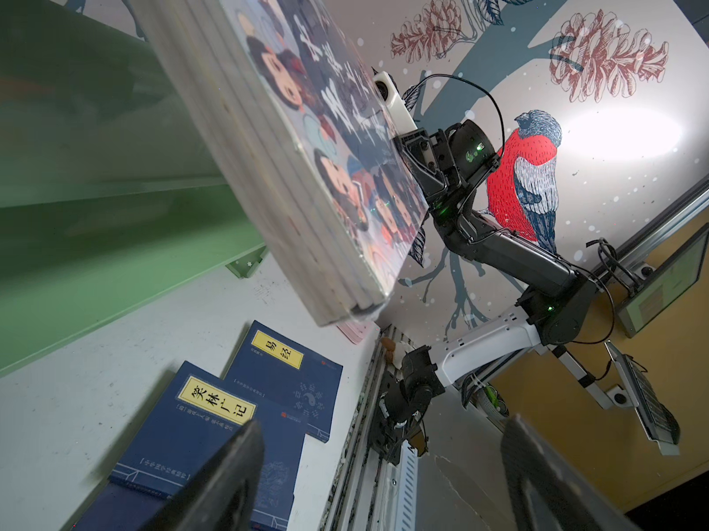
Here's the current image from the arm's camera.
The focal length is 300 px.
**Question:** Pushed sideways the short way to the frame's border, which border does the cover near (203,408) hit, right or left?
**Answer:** left

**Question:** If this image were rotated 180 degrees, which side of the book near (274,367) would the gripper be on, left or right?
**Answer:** left

